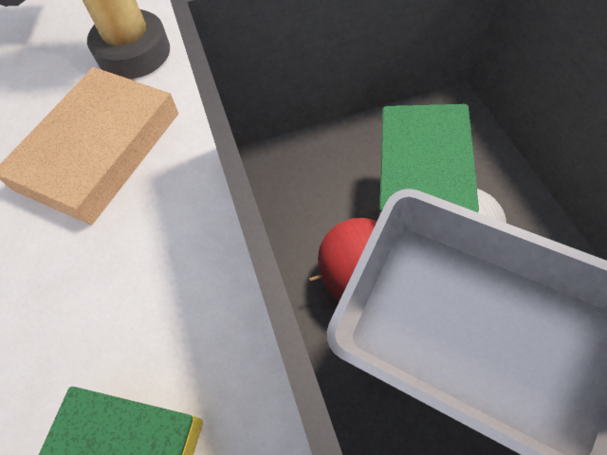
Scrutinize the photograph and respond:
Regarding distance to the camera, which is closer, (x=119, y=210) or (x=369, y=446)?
(x=369, y=446)

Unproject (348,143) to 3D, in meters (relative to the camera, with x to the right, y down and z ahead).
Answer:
(0.047, -0.088, 0.452)

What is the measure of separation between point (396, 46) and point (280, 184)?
172mm

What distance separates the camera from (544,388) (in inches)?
10.58

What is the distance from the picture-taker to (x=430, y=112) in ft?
1.159

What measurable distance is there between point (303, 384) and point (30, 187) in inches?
13.99

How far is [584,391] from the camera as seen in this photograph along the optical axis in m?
0.263

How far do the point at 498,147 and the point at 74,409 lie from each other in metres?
0.442

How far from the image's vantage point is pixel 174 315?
37.3 cm

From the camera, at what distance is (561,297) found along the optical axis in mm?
280

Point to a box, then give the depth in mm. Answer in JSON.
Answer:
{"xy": [89, 144], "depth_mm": 426}

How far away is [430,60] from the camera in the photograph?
0.439m

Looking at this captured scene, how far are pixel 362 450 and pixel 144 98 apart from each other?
392mm

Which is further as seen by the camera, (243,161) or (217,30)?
(243,161)

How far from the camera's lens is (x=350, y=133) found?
1.504 ft

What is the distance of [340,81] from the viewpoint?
422mm

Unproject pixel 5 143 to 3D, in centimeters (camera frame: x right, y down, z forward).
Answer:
(-32.8, -9.2, 47.3)

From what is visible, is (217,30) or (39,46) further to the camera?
(39,46)
